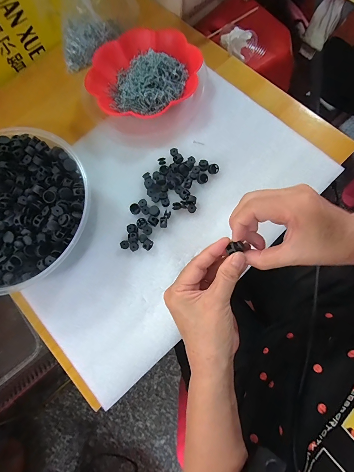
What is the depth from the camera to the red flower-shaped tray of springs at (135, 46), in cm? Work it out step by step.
Edges: (85, 77), (198, 77)
True size across the view ≈ 21.6 cm
Size in the image = 198 - 85 = 113 px
Focal length ≈ 250 px
Depth = focal length * true size / size in the image = 250 * 21.6 / 113 = 47.8 cm
